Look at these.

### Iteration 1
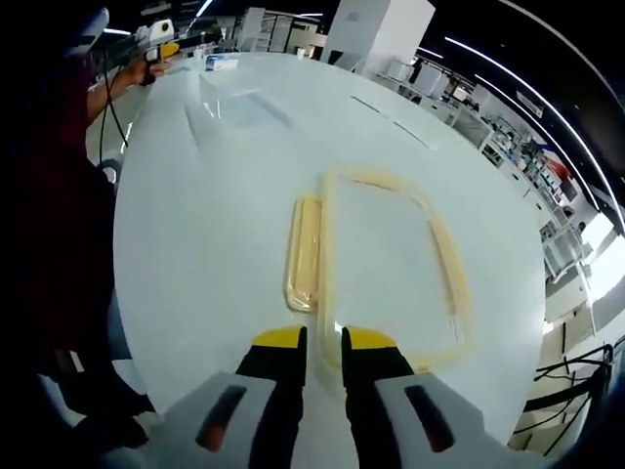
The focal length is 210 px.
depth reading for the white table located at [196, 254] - 13 centimeters
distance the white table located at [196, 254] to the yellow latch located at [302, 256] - 8 centimeters
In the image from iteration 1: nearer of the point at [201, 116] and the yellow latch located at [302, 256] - the yellow latch located at [302, 256]

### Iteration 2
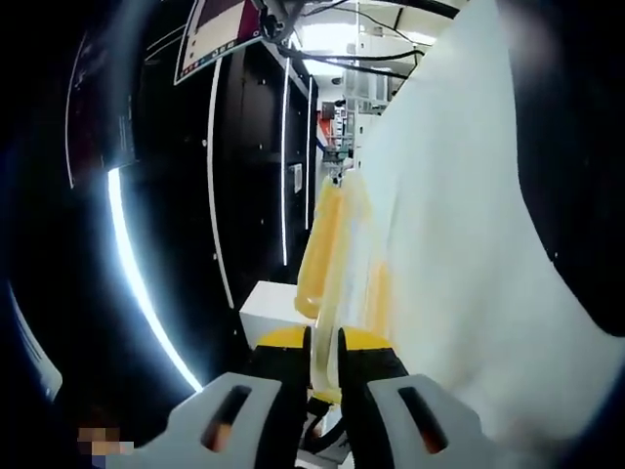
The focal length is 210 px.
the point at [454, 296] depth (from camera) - 9 centimeters
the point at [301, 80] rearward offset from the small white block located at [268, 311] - 124 centimeters
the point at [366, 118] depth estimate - 208 centimeters

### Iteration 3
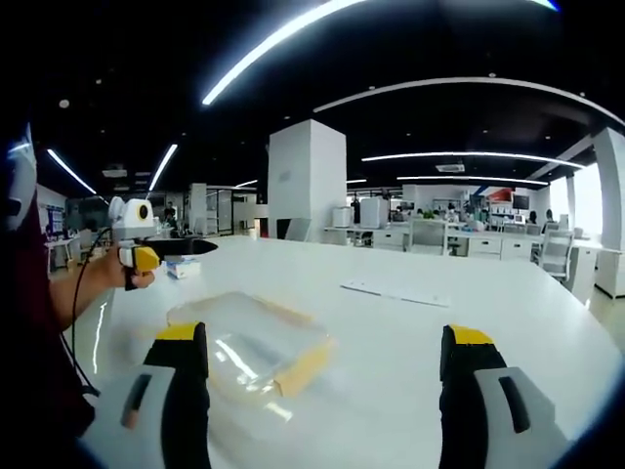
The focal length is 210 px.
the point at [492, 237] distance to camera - 177 centimeters
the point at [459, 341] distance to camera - 7 centimeters
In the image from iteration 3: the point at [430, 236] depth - 213 centimeters
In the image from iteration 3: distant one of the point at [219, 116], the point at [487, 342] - the point at [219, 116]
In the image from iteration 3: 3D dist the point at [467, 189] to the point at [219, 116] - 693 centimeters
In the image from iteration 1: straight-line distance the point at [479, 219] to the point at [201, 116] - 51 centimeters
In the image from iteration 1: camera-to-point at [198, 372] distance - 9 centimeters
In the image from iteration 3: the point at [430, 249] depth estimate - 209 centimeters
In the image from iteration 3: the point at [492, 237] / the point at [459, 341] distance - 248 centimeters
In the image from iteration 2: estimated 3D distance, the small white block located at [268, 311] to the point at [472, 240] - 386 centimeters
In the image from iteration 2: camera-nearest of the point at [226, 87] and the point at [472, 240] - the point at [472, 240]
